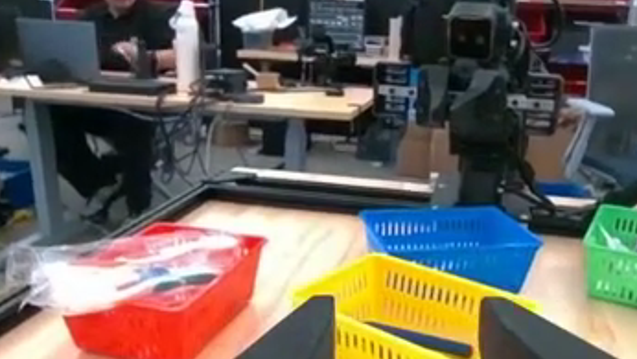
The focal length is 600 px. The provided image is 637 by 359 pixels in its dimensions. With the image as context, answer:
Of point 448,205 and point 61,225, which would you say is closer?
point 448,205

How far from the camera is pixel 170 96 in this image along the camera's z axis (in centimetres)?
212.7

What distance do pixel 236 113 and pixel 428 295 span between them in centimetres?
163.3

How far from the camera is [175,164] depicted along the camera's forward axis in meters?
3.218

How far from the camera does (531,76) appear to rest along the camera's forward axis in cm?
55.4

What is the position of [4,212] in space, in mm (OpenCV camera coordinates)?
(-1565, 171, 3065)

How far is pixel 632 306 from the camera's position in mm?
530

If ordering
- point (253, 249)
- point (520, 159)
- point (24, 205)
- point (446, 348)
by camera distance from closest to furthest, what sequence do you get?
point (446, 348) → point (253, 249) → point (520, 159) → point (24, 205)

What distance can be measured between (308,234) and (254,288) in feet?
0.506

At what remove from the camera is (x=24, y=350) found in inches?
17.66

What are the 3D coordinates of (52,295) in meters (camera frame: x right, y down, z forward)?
(-0.168, 0.074, 0.383)

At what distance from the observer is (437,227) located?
62.3 centimetres

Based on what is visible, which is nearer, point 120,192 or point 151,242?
point 151,242

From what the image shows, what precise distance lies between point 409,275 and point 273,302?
0.131 metres

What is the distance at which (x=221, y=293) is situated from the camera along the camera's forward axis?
46.9cm

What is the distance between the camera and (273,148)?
384.1 centimetres

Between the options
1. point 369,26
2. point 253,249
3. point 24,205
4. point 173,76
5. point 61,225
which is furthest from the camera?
point 369,26

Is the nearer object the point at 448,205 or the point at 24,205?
the point at 448,205

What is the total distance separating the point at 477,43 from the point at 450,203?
22.8 cm

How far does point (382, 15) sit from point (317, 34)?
53.2 cm

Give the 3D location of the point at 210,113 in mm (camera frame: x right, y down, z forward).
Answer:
(-361, -221, 2068)

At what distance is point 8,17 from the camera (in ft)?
8.171

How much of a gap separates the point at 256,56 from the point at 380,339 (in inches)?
132.71
